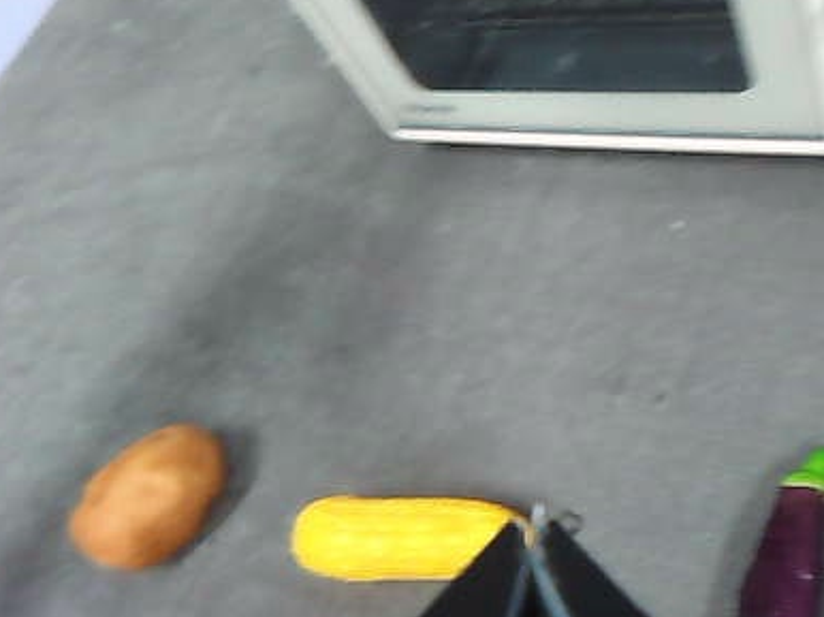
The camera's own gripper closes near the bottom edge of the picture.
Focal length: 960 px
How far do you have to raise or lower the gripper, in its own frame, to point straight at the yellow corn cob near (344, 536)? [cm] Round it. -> It's 19 cm down.
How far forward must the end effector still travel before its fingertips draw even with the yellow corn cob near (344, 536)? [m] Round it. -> That'd be 0.32 m.
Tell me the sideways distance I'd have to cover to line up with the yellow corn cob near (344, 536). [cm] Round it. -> That's 10 cm to the left.
